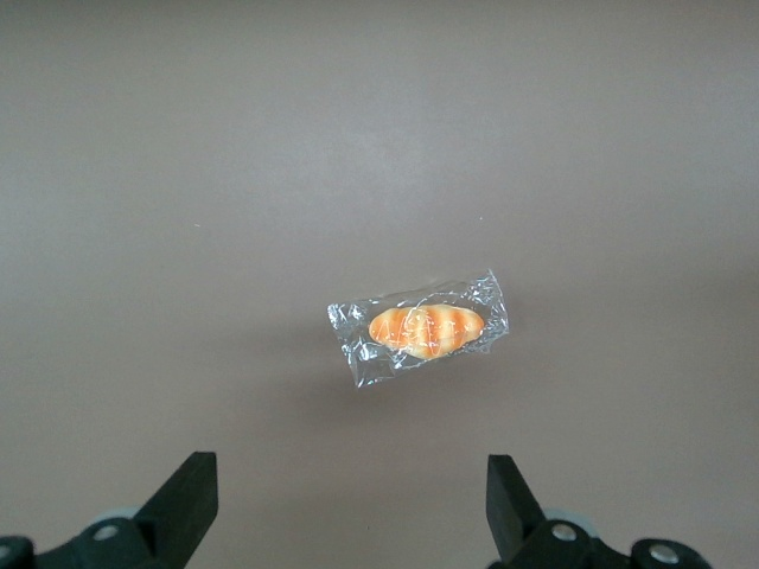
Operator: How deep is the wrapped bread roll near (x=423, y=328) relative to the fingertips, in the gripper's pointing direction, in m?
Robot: Approximately 0.369 m
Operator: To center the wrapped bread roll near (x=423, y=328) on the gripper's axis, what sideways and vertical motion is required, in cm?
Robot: 6.2 cm to the right / 5.4 cm down
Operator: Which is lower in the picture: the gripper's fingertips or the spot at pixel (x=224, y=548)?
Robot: The spot at pixel (x=224, y=548)
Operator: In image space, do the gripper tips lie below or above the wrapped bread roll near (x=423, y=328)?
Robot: Below
